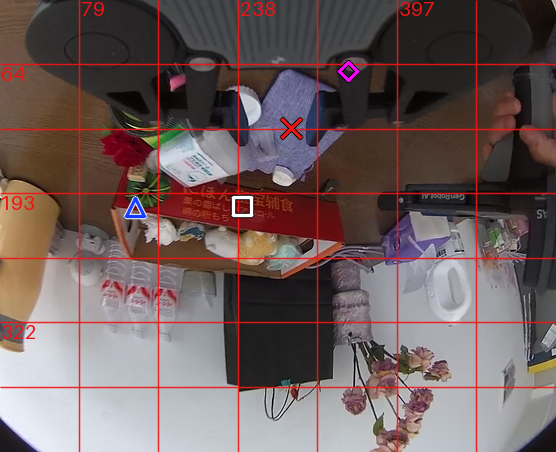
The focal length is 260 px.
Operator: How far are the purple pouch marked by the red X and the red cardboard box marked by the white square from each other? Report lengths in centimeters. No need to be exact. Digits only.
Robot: 13
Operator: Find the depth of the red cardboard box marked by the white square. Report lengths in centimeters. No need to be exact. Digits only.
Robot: 33
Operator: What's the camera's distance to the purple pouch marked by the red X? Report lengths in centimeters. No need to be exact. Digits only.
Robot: 25
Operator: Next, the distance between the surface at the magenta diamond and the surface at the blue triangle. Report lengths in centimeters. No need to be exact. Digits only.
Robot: 28
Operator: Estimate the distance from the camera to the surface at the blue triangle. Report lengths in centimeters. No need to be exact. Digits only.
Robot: 27
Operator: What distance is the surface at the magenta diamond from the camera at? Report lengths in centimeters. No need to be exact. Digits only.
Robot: 6
